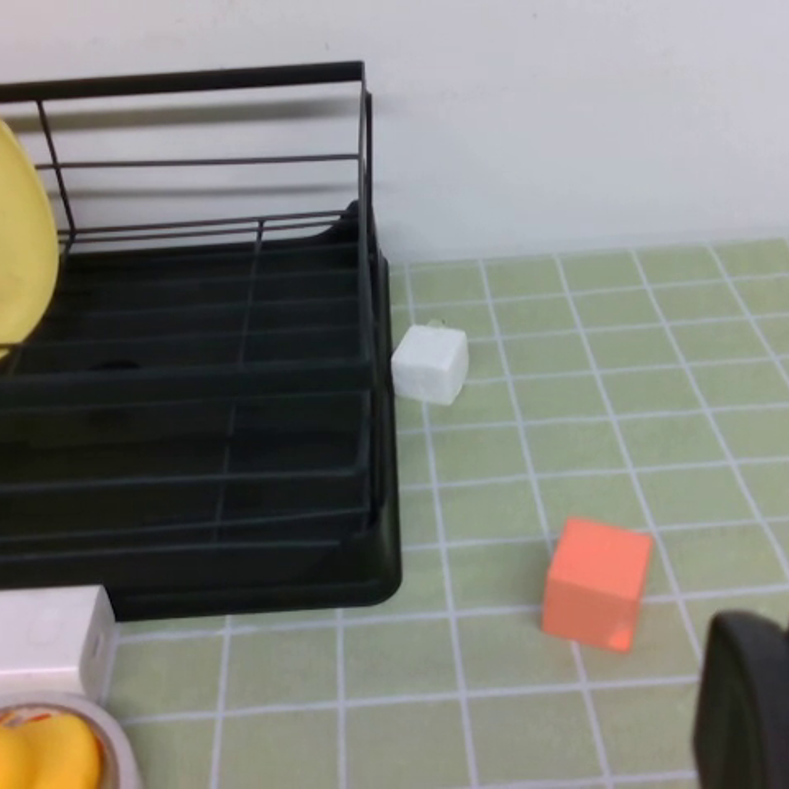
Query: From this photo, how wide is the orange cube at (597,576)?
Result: 3.5 cm
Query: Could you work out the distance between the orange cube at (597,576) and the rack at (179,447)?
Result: 21.0 cm
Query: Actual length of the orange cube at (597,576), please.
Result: 4.9 cm
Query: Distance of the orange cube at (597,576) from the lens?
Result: 38.5 cm
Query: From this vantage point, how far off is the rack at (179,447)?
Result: 48.3 cm
